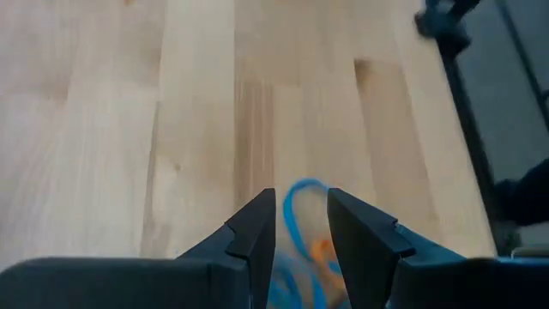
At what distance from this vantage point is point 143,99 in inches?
6.56

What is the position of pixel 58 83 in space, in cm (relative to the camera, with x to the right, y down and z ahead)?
(-12.5, -4.2, 15.7)

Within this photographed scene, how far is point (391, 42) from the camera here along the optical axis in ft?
0.783

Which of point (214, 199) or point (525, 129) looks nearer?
point (214, 199)

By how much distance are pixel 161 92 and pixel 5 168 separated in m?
0.086

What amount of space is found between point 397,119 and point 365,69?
4.8cm

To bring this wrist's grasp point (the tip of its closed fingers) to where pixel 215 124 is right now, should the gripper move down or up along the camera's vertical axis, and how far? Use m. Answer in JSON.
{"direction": "up", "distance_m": 0.039}

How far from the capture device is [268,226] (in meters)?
0.079

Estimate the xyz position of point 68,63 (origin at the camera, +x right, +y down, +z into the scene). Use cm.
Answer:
(-12.3, -5.5, 16.2)

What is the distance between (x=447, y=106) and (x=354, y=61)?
8.8 centimetres

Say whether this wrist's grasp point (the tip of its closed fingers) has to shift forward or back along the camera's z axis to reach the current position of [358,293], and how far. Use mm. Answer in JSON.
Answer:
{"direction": "back", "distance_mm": 31}

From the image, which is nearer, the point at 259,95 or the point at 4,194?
the point at 4,194

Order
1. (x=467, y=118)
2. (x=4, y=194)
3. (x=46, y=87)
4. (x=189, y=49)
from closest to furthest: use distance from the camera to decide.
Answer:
(x=4, y=194)
(x=46, y=87)
(x=189, y=49)
(x=467, y=118)

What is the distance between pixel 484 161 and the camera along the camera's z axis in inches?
8.62

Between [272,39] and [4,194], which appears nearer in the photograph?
[4,194]

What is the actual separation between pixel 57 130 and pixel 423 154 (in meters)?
0.236

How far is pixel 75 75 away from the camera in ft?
0.528

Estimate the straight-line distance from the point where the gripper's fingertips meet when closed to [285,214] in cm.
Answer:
5.7

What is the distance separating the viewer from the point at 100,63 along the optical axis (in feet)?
0.549

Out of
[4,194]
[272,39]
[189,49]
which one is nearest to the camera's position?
[4,194]

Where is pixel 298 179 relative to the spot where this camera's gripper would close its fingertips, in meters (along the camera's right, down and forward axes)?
(0.003, -0.005, 0.065)

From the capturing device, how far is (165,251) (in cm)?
14.3

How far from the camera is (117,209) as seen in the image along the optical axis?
144 mm

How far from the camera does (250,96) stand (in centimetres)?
18.6

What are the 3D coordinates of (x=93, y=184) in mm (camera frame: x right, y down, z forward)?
(-96, 14, 145)

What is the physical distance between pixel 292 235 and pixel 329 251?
2.3 cm

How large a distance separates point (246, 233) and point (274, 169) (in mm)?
105
